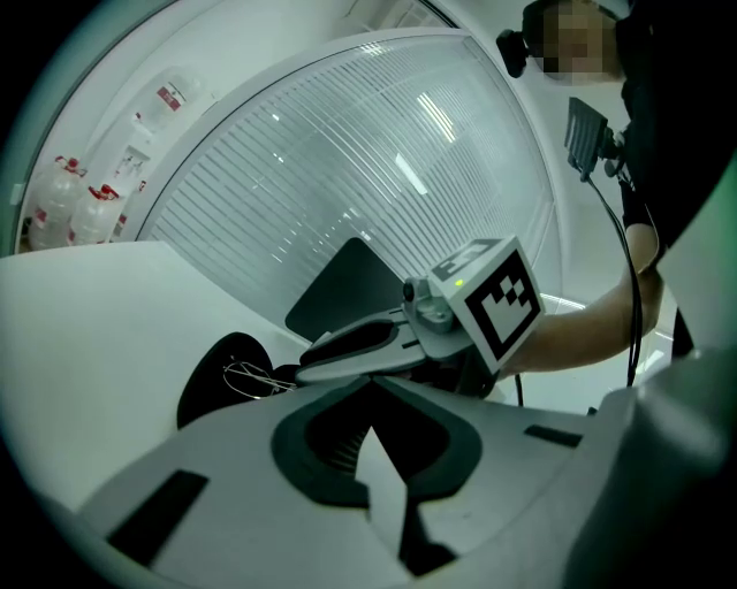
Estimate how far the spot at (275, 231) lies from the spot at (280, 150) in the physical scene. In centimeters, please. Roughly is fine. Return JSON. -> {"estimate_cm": 17}
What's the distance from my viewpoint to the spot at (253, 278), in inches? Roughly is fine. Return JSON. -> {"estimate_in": 12}
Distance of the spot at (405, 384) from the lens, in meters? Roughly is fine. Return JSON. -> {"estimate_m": 0.09}
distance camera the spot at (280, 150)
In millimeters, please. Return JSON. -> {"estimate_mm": 258}
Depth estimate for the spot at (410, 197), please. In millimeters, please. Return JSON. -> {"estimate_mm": 390}
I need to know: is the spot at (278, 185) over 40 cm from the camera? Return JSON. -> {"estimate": false}
